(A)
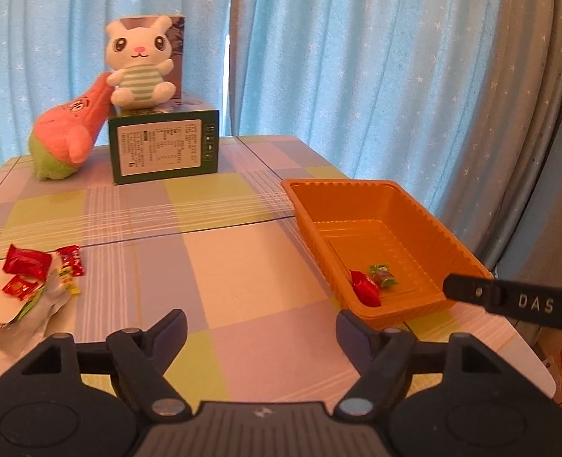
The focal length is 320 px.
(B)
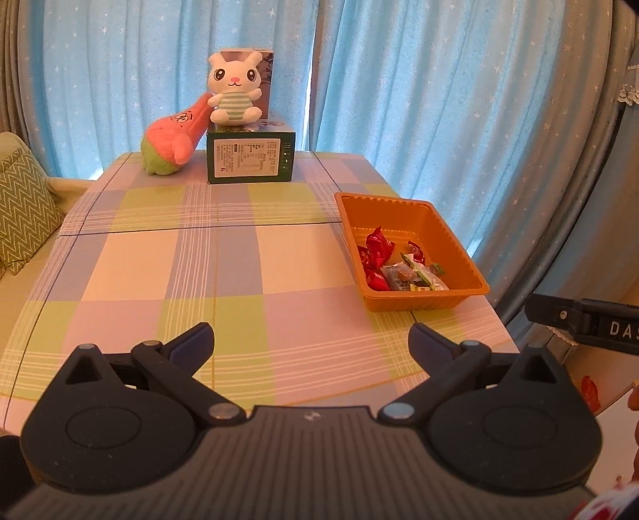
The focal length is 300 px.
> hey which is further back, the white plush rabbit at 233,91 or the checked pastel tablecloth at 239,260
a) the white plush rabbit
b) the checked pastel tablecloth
a
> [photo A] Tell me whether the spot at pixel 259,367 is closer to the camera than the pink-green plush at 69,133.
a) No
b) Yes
b
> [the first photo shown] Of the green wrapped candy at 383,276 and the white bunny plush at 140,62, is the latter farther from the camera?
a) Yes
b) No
a
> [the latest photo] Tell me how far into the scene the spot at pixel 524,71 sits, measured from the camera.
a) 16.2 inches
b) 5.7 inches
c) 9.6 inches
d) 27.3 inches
d
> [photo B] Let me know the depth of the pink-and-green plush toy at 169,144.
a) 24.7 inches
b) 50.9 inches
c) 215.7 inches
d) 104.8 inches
a
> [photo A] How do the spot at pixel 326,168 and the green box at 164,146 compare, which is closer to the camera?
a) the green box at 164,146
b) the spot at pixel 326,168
a
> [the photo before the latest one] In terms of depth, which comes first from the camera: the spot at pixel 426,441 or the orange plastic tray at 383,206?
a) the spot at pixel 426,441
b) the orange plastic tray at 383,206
a
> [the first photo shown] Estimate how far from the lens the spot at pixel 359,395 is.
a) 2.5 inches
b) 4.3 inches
a
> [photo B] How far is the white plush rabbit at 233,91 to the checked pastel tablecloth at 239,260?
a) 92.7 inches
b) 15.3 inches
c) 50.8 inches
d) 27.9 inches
b
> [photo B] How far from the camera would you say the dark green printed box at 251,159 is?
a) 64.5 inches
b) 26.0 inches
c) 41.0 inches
b
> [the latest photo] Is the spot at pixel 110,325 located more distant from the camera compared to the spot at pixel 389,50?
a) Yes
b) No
b
